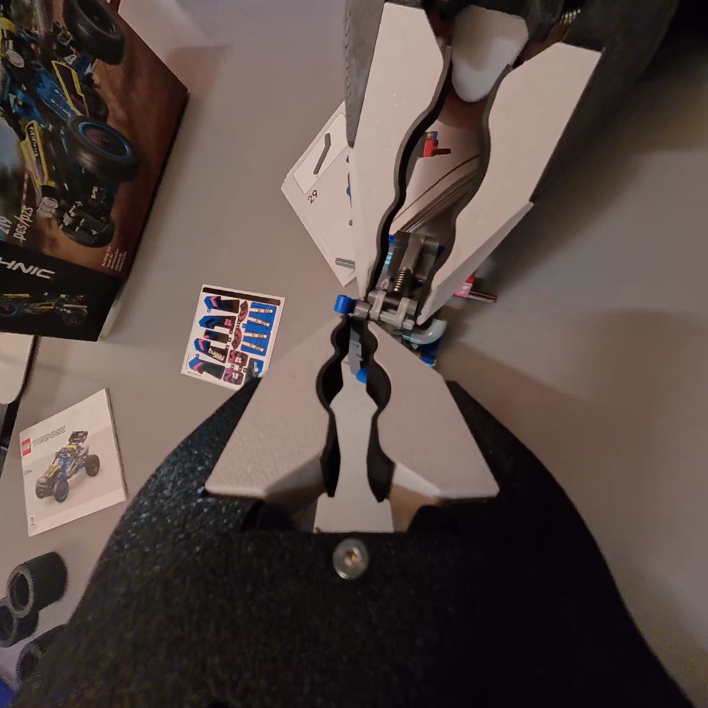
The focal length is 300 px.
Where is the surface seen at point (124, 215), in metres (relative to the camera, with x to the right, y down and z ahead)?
(-0.207, -0.125, 0.268)

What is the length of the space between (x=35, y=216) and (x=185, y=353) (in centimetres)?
14.0

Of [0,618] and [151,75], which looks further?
[0,618]

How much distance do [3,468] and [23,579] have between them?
5.07 inches

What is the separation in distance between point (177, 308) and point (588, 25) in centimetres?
29.2

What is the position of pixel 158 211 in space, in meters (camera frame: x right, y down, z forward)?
(-0.187, -0.137, 0.285)

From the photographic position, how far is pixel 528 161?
10.3cm

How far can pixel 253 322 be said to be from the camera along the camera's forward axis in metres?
0.236

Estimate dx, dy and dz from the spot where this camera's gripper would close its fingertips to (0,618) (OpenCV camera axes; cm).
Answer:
(-32.7, 25.9, 12.2)

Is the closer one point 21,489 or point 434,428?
point 434,428

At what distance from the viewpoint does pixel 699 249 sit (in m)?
0.150

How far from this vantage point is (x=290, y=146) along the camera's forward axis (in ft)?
0.791

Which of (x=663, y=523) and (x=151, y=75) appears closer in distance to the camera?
(x=663, y=523)

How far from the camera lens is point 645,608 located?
0.143 metres

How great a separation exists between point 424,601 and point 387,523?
0.158 m

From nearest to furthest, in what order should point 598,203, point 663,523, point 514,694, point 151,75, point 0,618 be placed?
1. point 514,694
2. point 663,523
3. point 598,203
4. point 151,75
5. point 0,618

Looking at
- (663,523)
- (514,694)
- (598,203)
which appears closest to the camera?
(514,694)

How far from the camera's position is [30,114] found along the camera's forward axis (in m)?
0.201

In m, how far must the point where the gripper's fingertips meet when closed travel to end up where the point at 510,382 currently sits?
0.098

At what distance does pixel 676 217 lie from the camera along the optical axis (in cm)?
15.4

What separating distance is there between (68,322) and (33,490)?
0.177 metres

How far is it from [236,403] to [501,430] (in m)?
0.074

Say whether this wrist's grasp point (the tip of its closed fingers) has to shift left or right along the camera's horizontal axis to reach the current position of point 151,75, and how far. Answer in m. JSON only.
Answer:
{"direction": "left", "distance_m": 0.172}

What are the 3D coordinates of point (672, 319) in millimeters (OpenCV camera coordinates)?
(162, -17, 151)

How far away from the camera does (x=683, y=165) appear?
0.510 ft

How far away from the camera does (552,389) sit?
0.165m

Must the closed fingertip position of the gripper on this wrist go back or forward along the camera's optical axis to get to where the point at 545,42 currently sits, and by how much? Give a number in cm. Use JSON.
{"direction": "back", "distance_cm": 5.1}
